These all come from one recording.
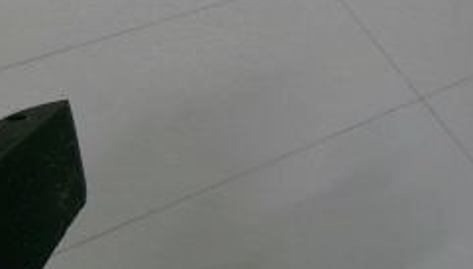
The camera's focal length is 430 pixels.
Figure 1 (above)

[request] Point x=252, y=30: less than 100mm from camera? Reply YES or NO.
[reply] NO.
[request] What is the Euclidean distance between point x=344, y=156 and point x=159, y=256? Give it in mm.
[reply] 82
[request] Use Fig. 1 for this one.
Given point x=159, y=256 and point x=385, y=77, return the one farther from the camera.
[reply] point x=385, y=77
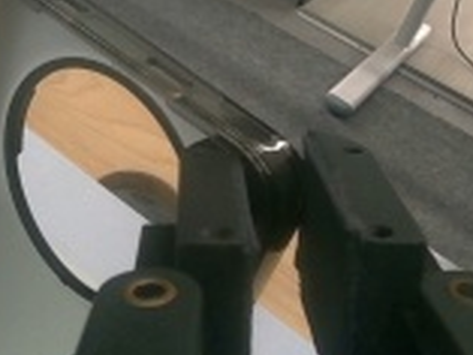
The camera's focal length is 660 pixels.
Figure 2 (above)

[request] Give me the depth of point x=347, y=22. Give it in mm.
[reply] 1774
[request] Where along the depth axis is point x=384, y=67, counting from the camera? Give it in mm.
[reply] 1586
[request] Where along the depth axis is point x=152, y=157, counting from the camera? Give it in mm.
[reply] 349
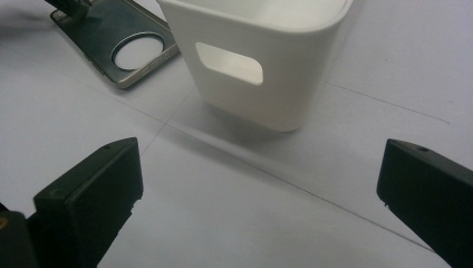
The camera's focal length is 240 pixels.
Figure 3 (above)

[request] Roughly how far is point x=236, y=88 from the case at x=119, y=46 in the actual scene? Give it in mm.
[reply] 167
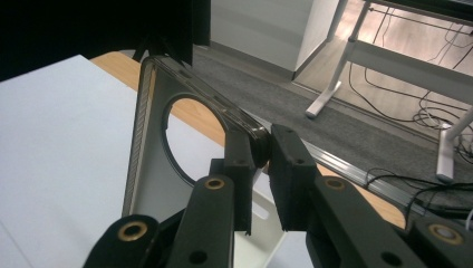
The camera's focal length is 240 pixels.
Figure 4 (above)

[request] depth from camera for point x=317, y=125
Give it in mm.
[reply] 1517
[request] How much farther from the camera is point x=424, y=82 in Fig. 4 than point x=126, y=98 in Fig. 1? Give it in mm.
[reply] 1222
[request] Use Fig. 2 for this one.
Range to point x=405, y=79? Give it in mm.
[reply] 1655
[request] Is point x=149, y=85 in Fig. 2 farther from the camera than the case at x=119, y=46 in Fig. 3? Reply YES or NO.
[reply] NO.
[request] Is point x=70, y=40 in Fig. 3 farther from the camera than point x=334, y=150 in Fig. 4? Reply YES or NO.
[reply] NO.
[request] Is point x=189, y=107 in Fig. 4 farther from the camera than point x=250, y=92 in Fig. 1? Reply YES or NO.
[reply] YES.
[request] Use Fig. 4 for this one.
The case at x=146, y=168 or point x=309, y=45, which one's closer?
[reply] case at x=146, y=168
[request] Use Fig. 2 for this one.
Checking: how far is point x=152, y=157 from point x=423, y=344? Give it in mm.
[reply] 287
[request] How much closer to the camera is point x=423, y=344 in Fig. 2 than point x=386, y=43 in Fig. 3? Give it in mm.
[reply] 143
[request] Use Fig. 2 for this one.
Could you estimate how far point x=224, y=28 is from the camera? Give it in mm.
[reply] 1600
